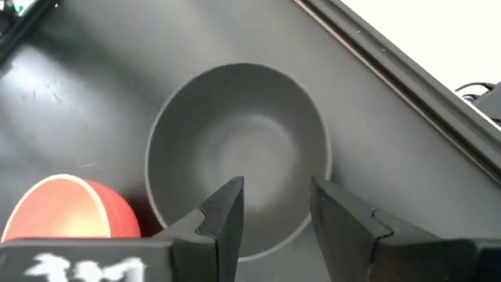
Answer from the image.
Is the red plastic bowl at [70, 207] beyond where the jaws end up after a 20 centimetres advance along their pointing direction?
no
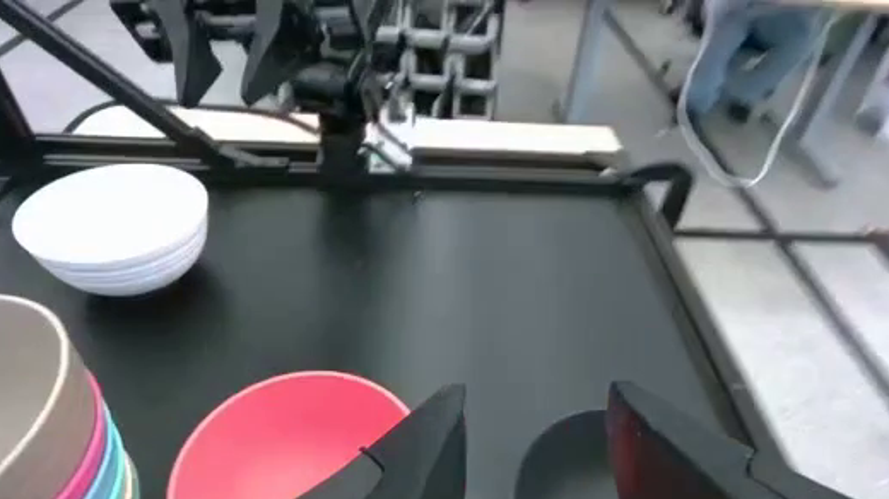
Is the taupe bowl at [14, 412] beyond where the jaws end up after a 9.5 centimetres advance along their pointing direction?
yes
